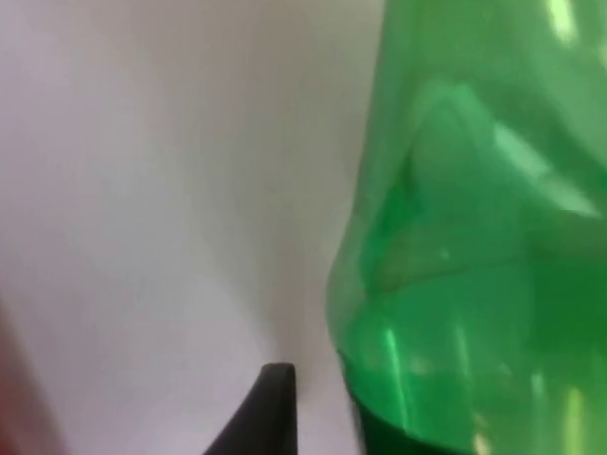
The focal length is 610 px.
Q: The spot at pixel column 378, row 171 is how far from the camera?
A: 11.1 centimetres from the camera.
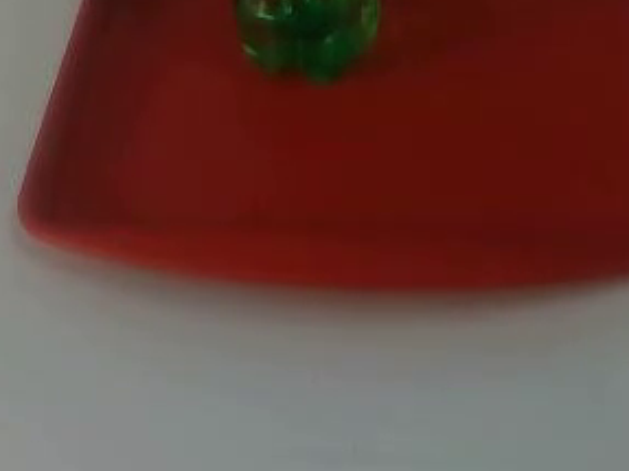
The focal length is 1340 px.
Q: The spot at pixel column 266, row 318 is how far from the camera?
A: 49.5 centimetres from the camera.
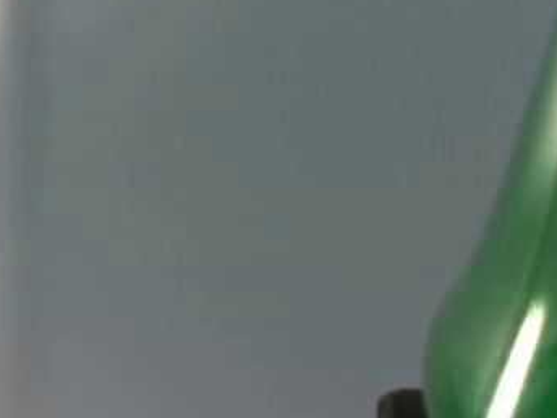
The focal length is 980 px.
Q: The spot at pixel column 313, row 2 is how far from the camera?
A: 30.7 centimetres from the camera.
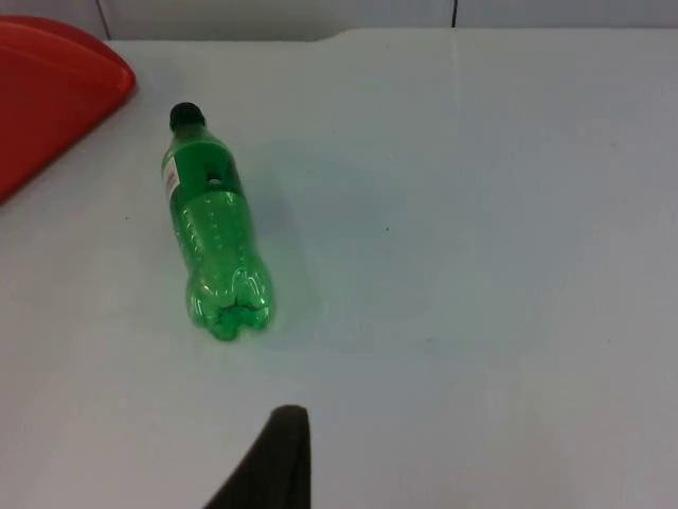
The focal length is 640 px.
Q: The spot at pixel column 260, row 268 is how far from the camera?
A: 45.1 centimetres from the camera.
